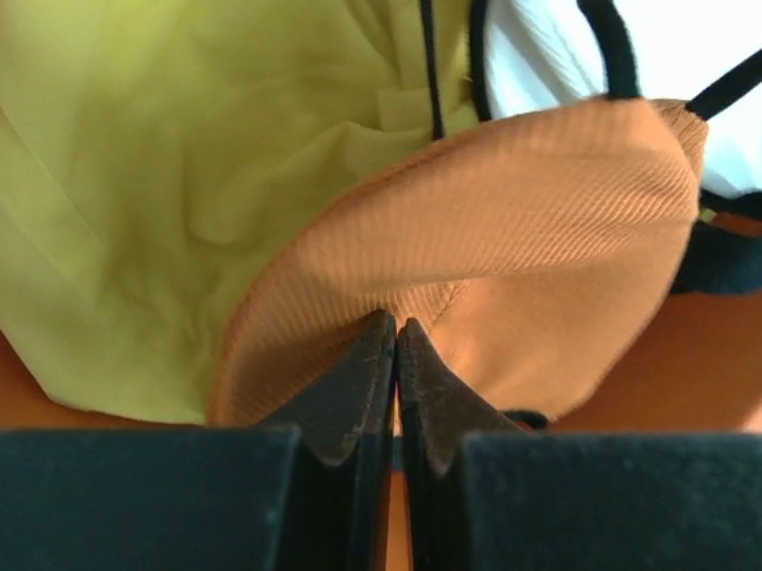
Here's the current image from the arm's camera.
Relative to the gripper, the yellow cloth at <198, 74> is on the left.
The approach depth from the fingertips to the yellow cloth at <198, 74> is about 5.2 cm.
